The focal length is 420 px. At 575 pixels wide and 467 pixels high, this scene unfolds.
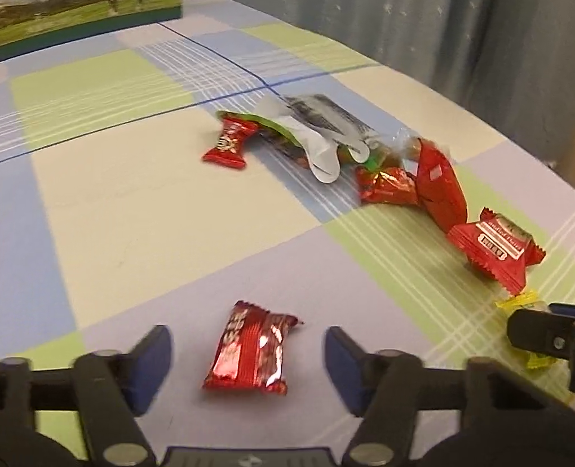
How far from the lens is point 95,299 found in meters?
0.192

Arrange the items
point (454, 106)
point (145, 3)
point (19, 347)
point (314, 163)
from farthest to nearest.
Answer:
point (145, 3) > point (454, 106) > point (314, 163) > point (19, 347)

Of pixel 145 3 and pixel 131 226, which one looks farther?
pixel 145 3

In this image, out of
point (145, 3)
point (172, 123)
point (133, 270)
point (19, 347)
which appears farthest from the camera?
point (145, 3)

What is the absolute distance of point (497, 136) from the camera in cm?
37.2

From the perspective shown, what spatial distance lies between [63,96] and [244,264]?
26.4cm

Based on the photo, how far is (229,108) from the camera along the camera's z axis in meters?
0.344

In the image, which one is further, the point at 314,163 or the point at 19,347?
the point at 314,163

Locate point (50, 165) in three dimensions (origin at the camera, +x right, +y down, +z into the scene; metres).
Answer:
(-0.168, -0.049, 0.265)

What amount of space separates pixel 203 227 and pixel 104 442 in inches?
7.20

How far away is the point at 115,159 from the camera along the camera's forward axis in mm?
277

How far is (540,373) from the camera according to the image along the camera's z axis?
185mm

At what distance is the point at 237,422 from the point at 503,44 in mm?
1341

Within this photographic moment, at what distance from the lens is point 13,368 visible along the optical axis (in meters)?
0.078

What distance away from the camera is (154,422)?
15.2cm

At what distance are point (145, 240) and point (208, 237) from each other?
0.116 feet

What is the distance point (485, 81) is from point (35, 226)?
53.93 inches

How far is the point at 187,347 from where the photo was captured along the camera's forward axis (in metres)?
0.181

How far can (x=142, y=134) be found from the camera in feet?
0.992

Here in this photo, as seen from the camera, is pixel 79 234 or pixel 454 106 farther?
pixel 454 106

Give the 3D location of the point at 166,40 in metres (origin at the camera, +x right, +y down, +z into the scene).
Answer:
(-0.144, -0.237, 0.463)

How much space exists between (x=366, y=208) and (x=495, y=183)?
12.8 centimetres

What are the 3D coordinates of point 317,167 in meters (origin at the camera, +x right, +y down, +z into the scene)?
(0.019, -0.042, 0.263)
